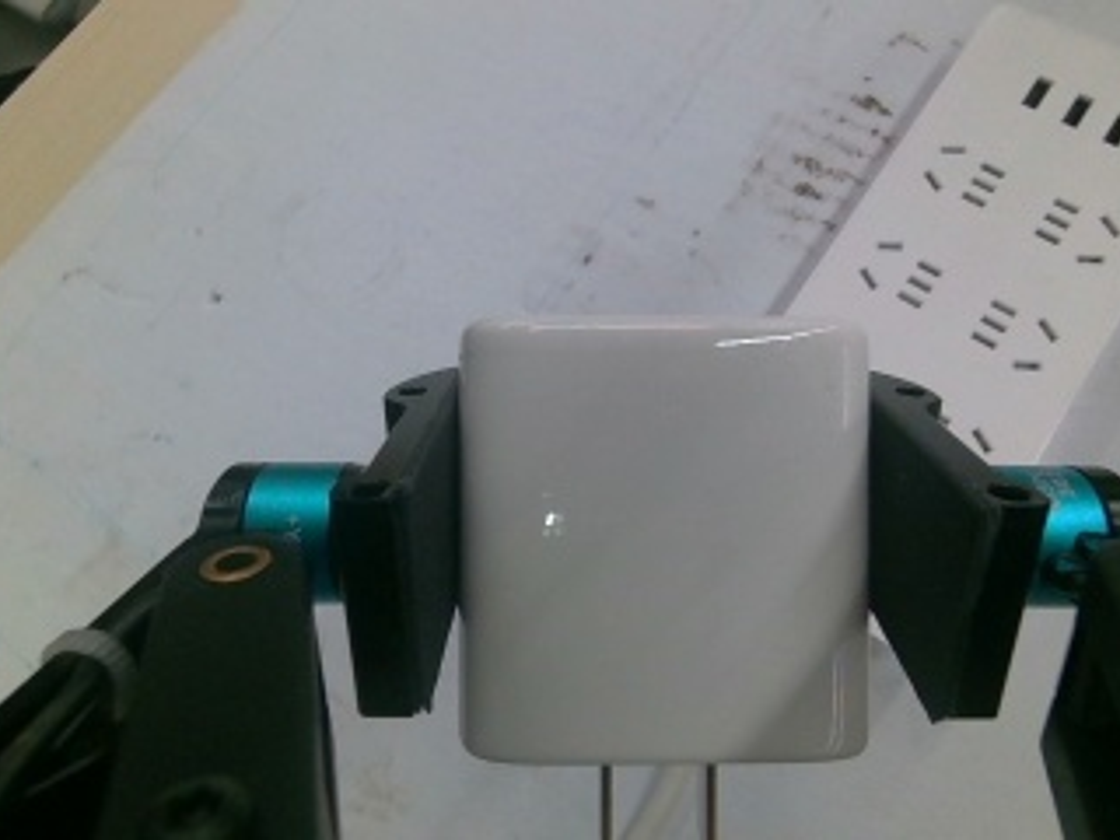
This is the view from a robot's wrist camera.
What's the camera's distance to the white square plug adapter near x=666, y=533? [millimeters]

From the viewpoint of this photo, the white square plug adapter near x=666, y=533 is 88 mm away.

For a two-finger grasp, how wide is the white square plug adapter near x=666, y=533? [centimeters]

The white square plug adapter near x=666, y=533 measures 5 cm across.

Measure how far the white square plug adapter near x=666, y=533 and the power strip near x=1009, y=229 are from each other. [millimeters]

The vector from the white square plug adapter near x=666, y=533 to the power strip near x=1009, y=229 has a length of 210 mm.

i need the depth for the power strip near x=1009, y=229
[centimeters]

The power strip near x=1009, y=229 appears at a camera distance of 24 cm.

